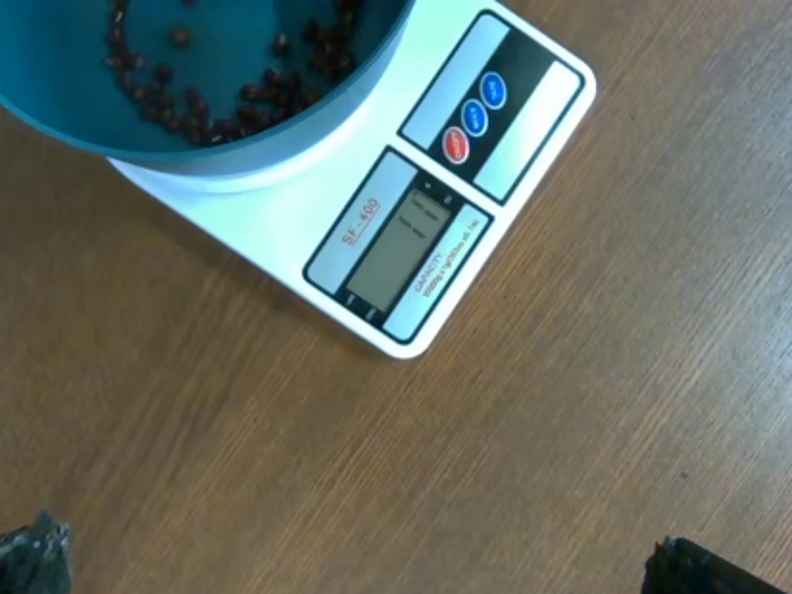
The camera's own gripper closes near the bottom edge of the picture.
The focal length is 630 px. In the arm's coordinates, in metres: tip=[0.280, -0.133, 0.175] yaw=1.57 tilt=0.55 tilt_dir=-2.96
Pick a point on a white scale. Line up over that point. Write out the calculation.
White scale: at (371, 222)
Spot straight below the gripper: (409, 460)
Offset right in the picture ~ -0.016 m
Offset up in the picture ~ 0.102 m
Picture right, in the arm's axes = (cos(yaw), sin(yaw)) = (cos(1.57), sin(1.57)) = (0.001, 1.000)
Picture up, in the arm's axes = (-sin(yaw), cos(yaw)) = (-1.000, 0.001)
Move = offset right * picture right + offset up * picture up = -0.016 * (0.001, 1.000) + 0.102 * (-1.000, 0.001) = (-0.102, -0.016) m
Target = tip + move = (0.280, -0.133) + (-0.102, -0.016) = (0.178, -0.149) m
Distance to move = sqrt((-0.102)**2 + (-0.016)**2) = 0.103 m
Lined up to begin with (within 0.02 m)? 0.103 >= 0.02, so no
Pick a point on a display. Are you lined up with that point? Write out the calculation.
Display: at (410, 233)
Spot straight below the gripper: (409, 460)
Offset right in the picture ~ 0.000 m
Offset up in the picture ~ 0.098 m
Picture right, in the arm's axes = (cos(yaw), sin(yaw)) = (cos(1.57), sin(1.57)) = (0.001, 1.000)
Picture up, in the arm's axes = (-sin(yaw), cos(yaw)) = (-1.000, 0.001)
Move = offset right * picture right + offset up * picture up = 0.000 * (0.001, 1.000) + 0.098 * (-1.000, 0.001) = (-0.098, 0.000) m
Target = tip + move = (0.280, -0.133) + (-0.098, 0.000) = (0.182, -0.133) m
Distance to move = sqrt((-0.098)**2 + 0.000**2) = 0.098 m
Lined up (within 0.02 m)? 0.098 >= 0.02, so no
